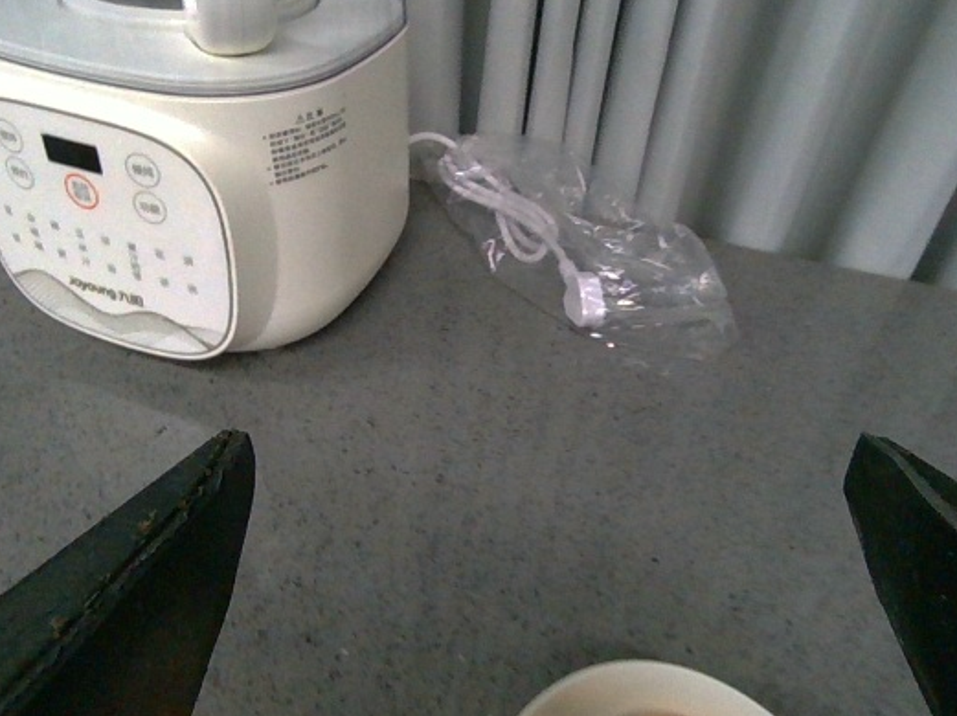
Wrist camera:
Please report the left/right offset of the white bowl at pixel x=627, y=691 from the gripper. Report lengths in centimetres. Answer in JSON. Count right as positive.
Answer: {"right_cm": 4.3}
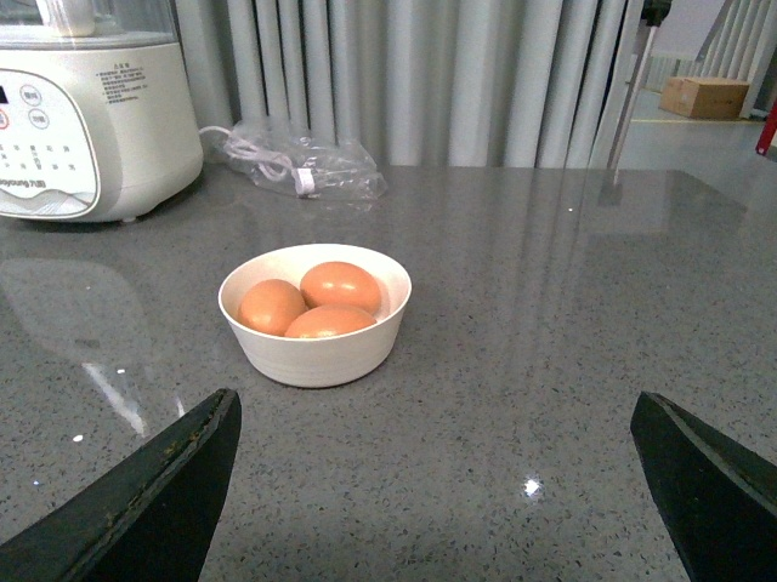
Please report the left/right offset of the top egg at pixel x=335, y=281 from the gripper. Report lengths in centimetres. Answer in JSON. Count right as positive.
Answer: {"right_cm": -4.5}
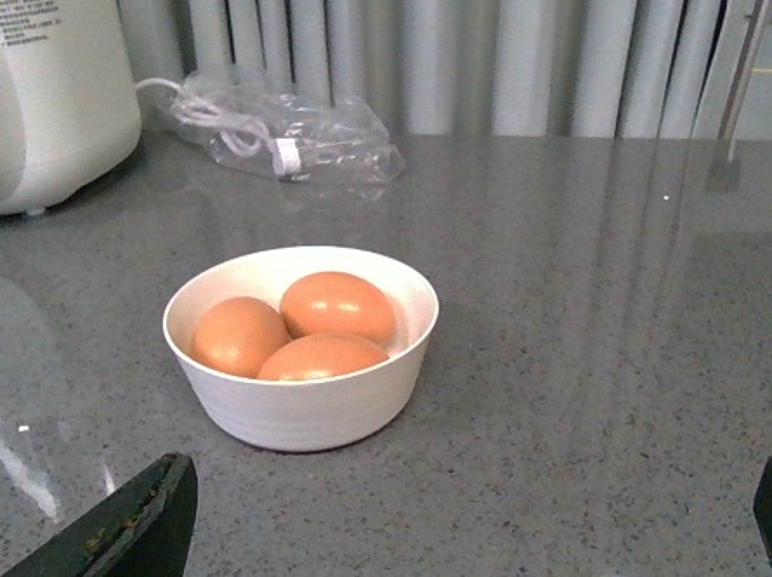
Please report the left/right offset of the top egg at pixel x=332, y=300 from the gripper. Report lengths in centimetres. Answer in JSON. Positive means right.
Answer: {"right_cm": -4.5}
